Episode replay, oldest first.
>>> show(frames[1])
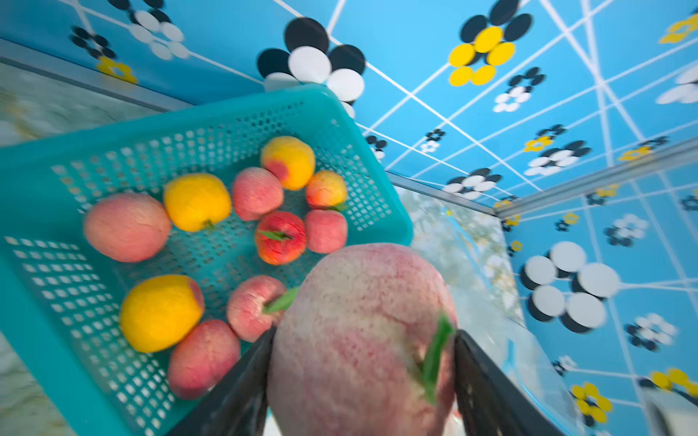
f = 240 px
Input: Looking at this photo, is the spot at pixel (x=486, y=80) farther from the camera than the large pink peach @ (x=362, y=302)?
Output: Yes
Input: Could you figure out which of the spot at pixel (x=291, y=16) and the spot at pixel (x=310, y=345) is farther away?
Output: The spot at pixel (x=291, y=16)
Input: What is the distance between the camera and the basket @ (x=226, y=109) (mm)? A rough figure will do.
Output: 269 millimetres
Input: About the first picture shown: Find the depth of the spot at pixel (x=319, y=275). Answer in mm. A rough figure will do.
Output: 90 millimetres
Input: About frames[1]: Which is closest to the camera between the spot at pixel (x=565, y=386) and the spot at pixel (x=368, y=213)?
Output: The spot at pixel (x=368, y=213)
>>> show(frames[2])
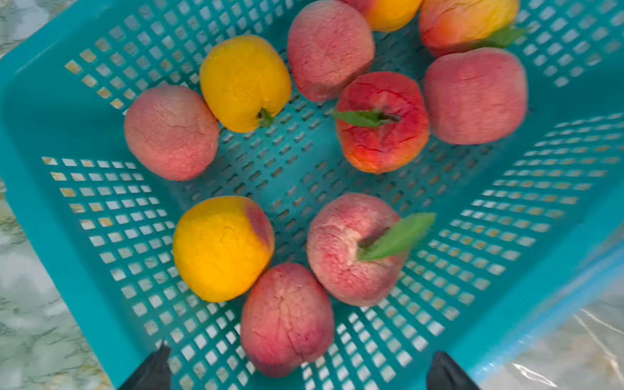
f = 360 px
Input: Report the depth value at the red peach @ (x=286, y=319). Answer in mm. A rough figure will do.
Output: 221 millimetres
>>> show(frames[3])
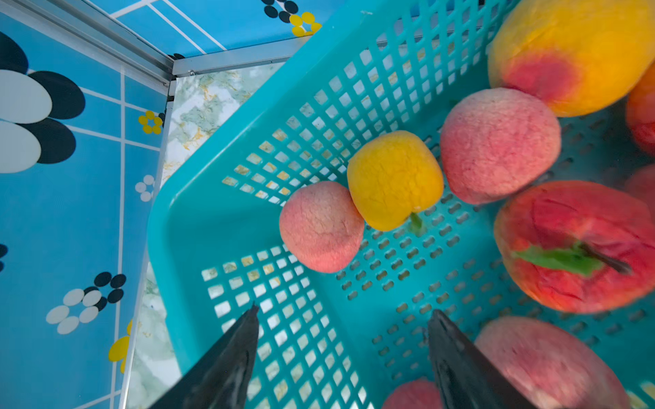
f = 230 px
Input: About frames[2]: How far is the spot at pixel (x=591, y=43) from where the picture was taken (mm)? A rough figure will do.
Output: 246 millimetres
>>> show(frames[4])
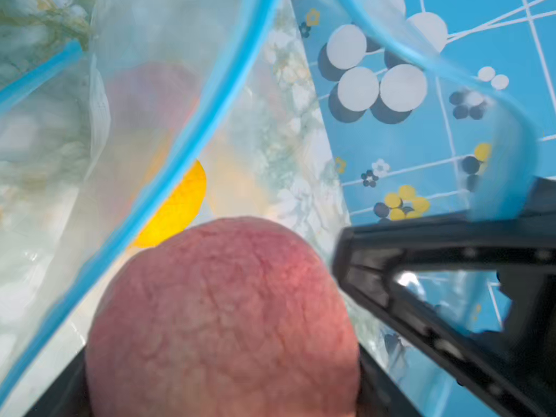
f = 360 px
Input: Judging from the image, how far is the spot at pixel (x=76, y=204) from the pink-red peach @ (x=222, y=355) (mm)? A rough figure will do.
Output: 268 millimetres
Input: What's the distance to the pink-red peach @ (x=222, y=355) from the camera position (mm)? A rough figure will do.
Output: 80 millimetres
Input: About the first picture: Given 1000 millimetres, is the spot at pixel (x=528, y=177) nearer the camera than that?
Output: Yes
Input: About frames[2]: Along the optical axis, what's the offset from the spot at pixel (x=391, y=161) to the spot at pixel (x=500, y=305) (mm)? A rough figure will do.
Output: -55 millimetres
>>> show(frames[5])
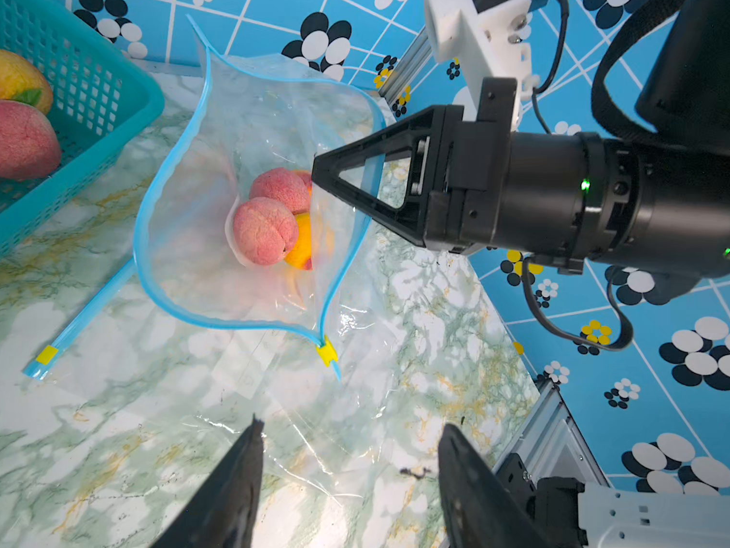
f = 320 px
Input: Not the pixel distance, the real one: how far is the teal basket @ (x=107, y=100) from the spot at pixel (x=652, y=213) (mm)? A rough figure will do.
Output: 459 millimetres
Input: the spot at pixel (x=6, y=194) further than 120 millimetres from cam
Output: Yes
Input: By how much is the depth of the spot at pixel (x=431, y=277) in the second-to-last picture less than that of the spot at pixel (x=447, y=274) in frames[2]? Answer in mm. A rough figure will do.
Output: 102 millimetres
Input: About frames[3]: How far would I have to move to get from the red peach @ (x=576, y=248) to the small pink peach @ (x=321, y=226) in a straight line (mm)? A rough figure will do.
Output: 133 millimetres
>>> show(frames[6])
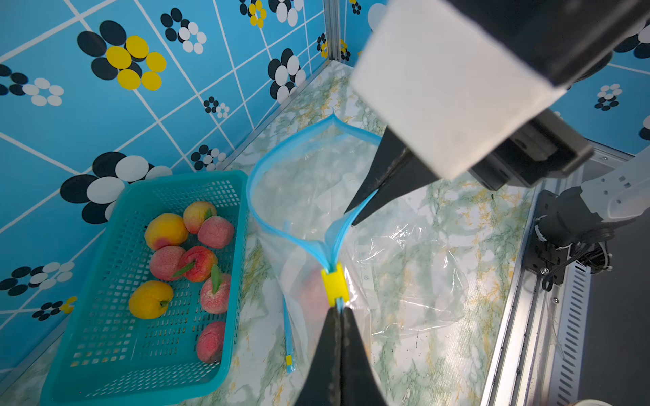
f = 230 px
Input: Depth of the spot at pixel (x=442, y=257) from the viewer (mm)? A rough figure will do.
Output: 490 millimetres
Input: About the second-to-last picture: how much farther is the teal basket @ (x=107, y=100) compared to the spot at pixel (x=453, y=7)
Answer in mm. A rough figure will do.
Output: 157 millimetres
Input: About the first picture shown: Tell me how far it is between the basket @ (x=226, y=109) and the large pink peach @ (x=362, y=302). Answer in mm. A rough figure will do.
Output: 272 millimetres
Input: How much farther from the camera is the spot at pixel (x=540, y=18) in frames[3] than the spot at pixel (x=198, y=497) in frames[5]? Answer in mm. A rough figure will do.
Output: 51 millimetres
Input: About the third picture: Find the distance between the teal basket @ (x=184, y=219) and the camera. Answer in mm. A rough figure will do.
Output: 142 millimetres
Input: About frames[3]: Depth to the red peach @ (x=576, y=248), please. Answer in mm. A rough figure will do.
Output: 106 millimetres
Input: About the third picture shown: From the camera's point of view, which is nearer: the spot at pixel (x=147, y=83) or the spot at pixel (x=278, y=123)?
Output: The spot at pixel (x=278, y=123)
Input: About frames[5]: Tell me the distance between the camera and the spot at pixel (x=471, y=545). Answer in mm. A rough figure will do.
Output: 80 millimetres
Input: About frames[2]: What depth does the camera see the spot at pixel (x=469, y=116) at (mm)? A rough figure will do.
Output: 237 millimetres
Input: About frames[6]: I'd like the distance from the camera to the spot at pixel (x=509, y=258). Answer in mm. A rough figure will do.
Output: 483 millimetres
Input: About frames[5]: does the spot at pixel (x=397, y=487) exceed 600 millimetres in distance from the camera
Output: No
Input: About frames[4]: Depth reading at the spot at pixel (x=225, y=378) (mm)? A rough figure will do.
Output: 79 millimetres
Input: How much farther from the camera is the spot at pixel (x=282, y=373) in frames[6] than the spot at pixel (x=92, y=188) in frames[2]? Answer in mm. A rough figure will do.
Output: 188 millimetres
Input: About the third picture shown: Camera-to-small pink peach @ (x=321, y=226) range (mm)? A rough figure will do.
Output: 154 millimetres
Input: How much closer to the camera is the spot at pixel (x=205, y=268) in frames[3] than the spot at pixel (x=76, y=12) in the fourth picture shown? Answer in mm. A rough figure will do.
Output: 165 millimetres
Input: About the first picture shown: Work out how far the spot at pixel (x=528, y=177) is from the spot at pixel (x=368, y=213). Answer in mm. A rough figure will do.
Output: 493 millimetres
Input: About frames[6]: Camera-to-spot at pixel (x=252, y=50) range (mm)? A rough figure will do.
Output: 577 millimetres
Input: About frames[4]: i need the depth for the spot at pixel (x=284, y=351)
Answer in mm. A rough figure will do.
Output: 83 millimetres
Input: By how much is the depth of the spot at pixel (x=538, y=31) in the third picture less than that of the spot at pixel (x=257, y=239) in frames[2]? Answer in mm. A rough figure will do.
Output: 113 millimetres
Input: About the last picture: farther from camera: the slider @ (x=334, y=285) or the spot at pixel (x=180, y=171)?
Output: The spot at pixel (x=180, y=171)
